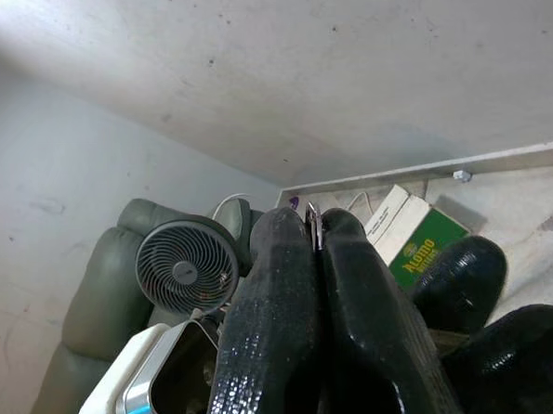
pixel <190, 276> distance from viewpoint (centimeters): 95.8
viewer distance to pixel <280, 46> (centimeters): 93.0
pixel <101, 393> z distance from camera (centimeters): 12.6
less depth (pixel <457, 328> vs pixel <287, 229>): pixel <287, 229>
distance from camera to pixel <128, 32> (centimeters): 111.7
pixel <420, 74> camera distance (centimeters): 84.7
